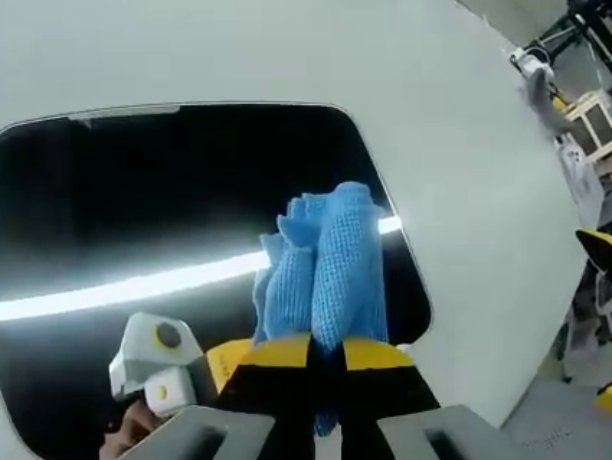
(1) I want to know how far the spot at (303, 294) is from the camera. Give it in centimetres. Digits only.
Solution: 13.0
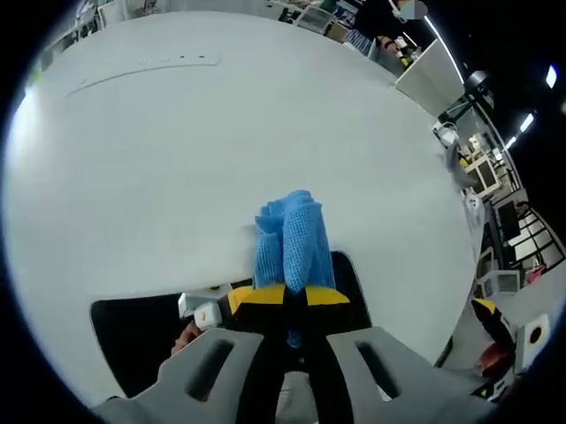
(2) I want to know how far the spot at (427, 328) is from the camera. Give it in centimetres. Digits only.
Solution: 18.1
